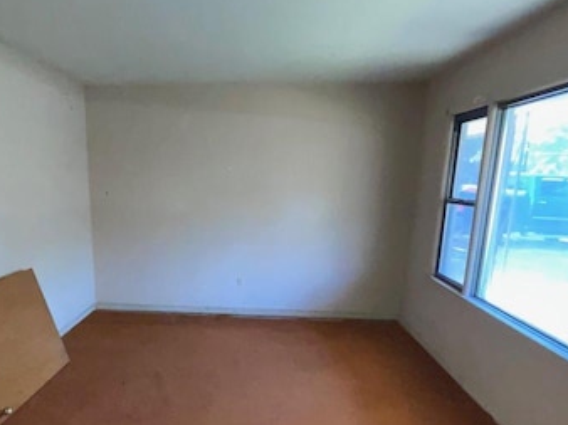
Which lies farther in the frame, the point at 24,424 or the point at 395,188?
the point at 395,188

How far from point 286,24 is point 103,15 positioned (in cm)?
106

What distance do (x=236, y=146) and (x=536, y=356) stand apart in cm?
321

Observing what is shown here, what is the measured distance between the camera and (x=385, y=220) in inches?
190

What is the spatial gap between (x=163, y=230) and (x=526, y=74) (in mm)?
3409

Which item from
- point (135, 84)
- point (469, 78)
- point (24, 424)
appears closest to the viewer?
point (24, 424)

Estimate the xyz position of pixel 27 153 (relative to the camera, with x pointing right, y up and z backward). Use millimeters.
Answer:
(-2094, 469, -3342)

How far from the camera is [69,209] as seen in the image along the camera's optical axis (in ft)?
13.5

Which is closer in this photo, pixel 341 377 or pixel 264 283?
pixel 341 377

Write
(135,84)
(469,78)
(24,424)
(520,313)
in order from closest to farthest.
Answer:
(24,424), (520,313), (469,78), (135,84)

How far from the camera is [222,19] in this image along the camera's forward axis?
2.65 m

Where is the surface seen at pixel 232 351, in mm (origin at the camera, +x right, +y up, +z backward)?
(-479, -1275, -3752)

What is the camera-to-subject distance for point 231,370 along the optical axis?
337 centimetres

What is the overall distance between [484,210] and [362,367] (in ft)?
4.96

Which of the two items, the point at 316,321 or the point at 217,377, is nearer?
the point at 217,377

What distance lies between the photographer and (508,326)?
111 inches

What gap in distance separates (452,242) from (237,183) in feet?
7.04

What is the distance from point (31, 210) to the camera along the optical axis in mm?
3354

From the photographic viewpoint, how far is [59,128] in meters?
3.96

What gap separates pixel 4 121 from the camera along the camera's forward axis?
3.02m

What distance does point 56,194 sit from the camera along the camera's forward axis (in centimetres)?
384

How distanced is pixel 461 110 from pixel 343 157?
1.19 metres

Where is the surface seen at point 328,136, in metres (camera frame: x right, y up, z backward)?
(0.40, 0.73, -4.71)
